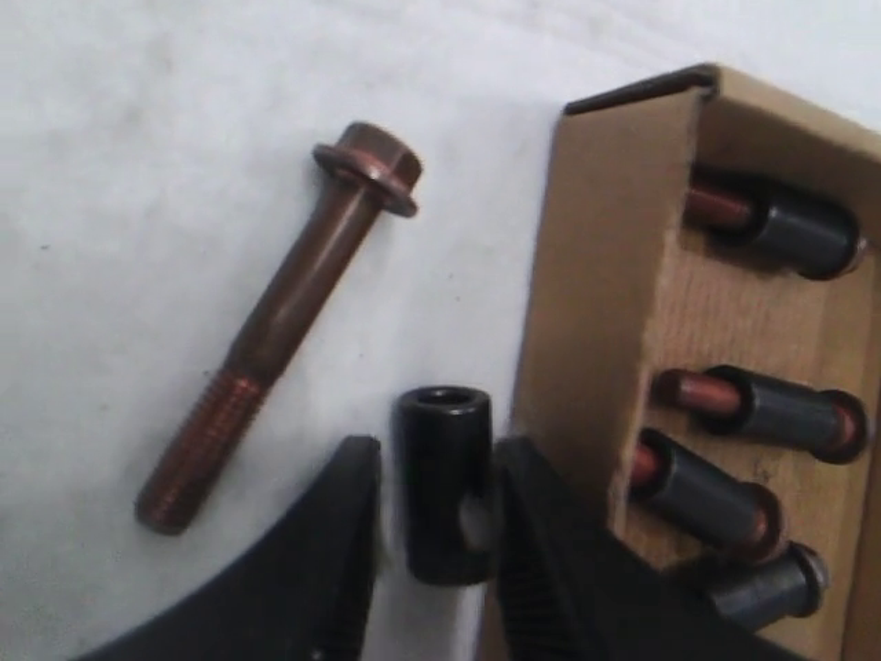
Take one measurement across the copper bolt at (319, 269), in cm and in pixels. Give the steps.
Actual size ~ 6.9 cm
Edge pixels: (195, 515), (388, 133)
Size in pixels = sqrt((388 - 195)**2 + (515 - 133)**2) = 428 px
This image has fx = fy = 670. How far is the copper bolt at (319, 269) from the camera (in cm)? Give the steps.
Depth = focal length * actual size / size in pixels = 670 * 6.9 / 428 = 10.8 cm
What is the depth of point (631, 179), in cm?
12.3
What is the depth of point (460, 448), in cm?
12.1
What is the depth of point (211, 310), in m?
0.113
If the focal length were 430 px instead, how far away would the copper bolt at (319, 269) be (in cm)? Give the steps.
Depth = focal length * actual size / size in pixels = 430 * 6.9 / 428 = 6.9 cm
